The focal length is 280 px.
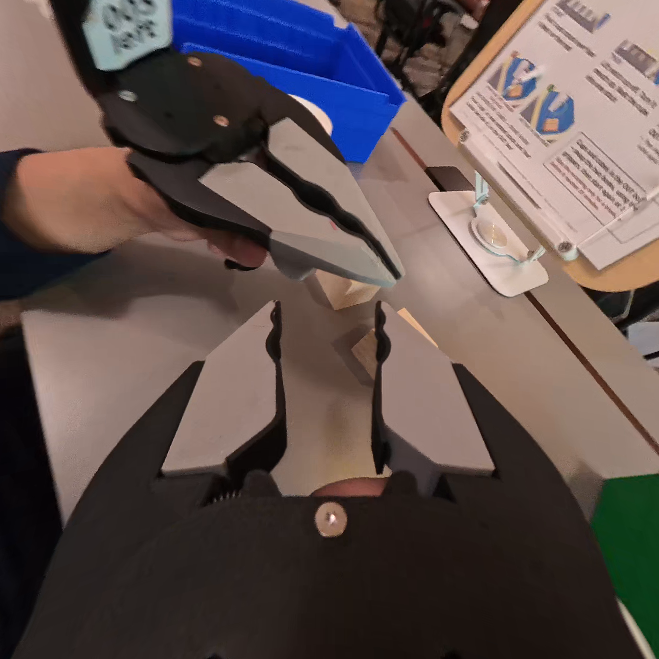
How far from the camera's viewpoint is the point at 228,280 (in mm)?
278

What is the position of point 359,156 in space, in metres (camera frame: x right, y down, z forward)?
(0.048, -0.280, 0.447)

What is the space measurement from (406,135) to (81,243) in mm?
611

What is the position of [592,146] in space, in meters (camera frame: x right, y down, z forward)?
(0.286, -0.199, 0.301)

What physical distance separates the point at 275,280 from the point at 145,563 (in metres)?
0.270

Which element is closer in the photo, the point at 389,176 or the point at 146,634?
the point at 146,634

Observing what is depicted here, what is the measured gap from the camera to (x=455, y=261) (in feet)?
1.397

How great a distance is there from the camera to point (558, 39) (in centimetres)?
30.7

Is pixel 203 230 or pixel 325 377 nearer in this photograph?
pixel 203 230

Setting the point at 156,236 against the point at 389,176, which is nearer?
the point at 156,236

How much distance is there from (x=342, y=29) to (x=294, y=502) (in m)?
0.661

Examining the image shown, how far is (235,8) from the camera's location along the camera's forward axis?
390 millimetres

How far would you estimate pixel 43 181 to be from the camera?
7.12 inches

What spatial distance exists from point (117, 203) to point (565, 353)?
21.91 inches

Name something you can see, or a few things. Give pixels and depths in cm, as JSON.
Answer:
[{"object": "dark navy sleeve", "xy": [27, 266], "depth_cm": 19.9}]

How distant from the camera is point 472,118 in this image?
0.364 meters

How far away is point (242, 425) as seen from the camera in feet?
0.233

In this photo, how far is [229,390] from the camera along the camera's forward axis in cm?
8.1
